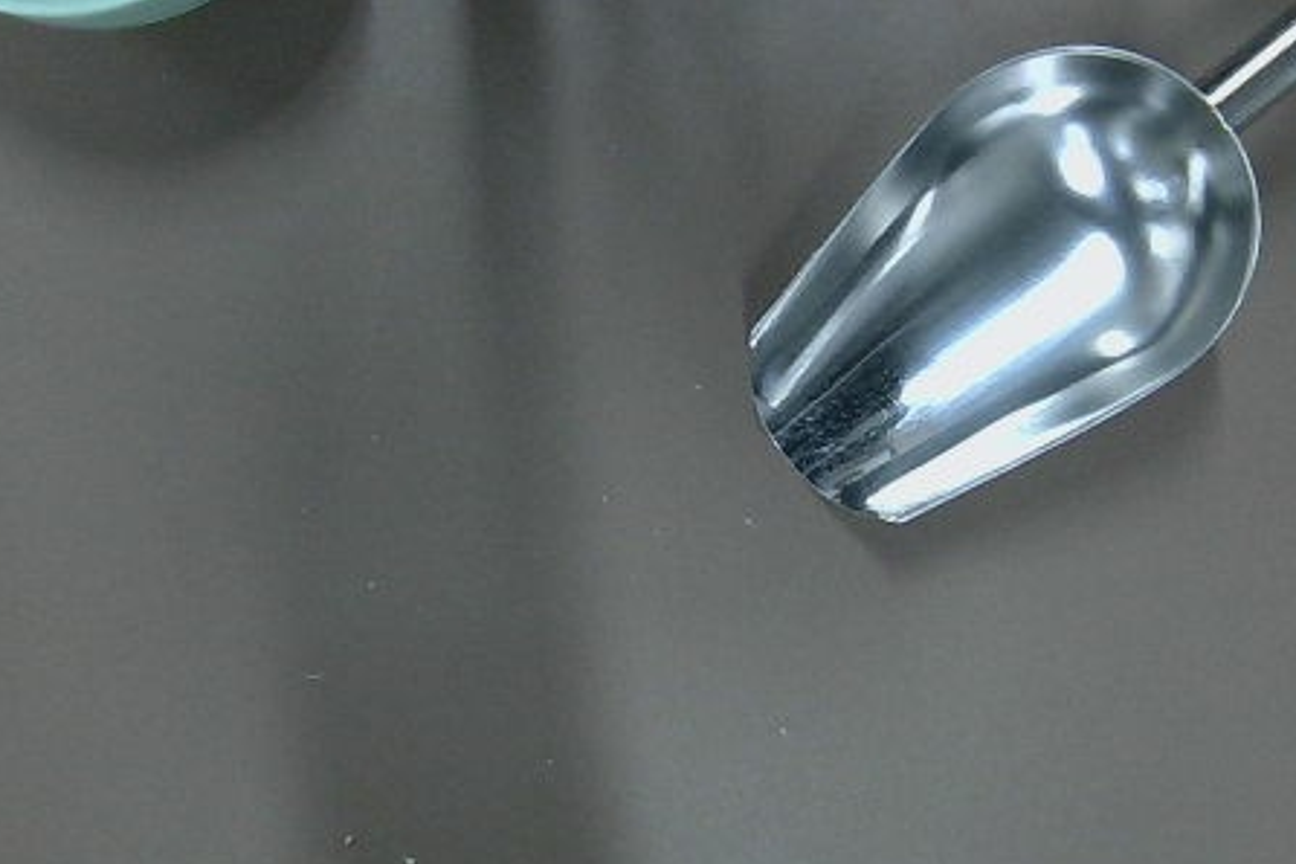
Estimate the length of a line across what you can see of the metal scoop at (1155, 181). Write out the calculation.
Actual size ≈ 8.3 cm
Edge pixels: (1065, 46), (1236, 302)
Size in the image = √((1236 - 1065)² + (302 - 46)²) = 308 px
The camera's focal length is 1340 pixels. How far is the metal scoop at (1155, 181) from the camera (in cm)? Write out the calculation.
Distance from the camera = focal length · actual size / size in the image = 1340 · 8.3 / 308 = 36.1 cm
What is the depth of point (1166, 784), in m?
0.392
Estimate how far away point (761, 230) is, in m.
0.403
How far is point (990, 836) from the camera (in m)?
0.394
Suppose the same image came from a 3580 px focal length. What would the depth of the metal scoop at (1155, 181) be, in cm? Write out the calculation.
Distance from the camera = focal length · actual size / size in the image = 3580 · 8.3 / 308 = 96.5 cm
